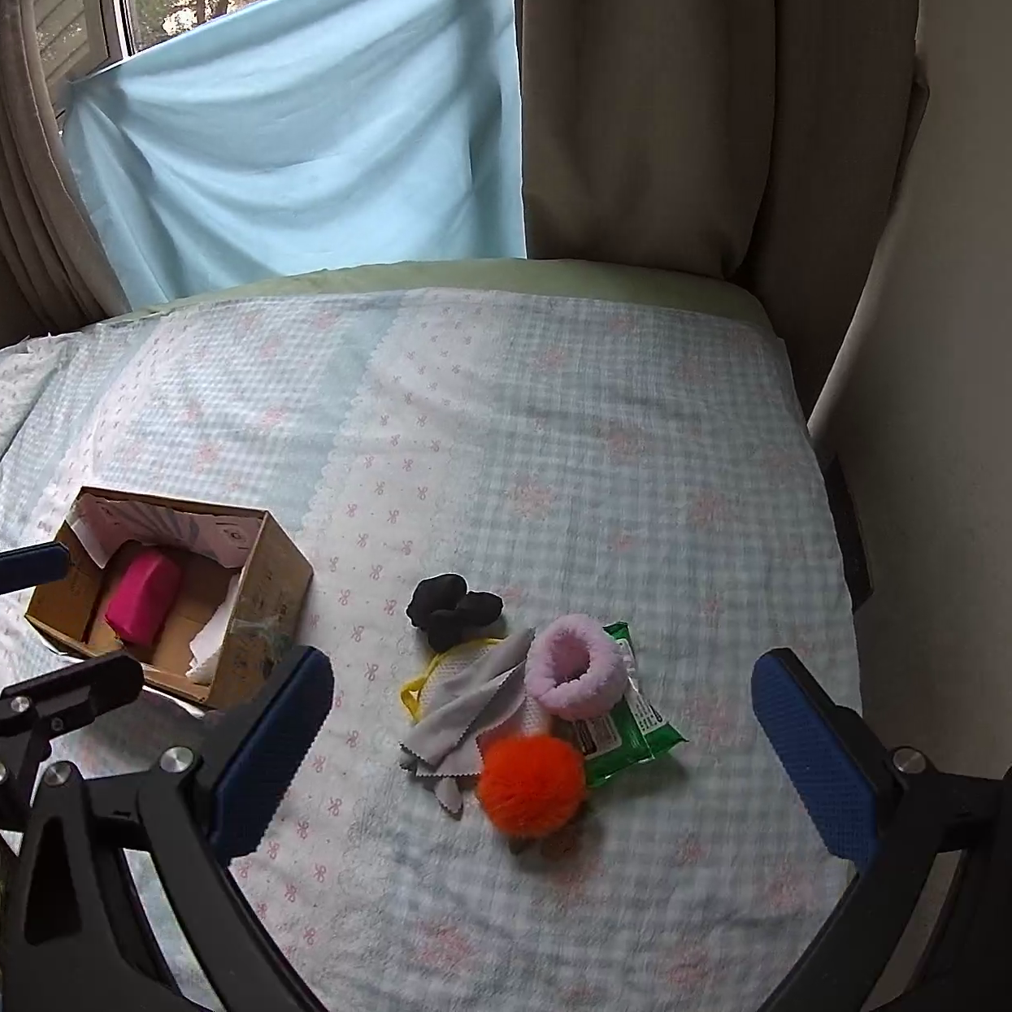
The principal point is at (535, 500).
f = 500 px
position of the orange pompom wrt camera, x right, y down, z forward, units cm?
(-0.5, 16.8, 27.9)
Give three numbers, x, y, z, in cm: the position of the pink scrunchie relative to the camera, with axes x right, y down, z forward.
(2.5, 10.9, 32.9)
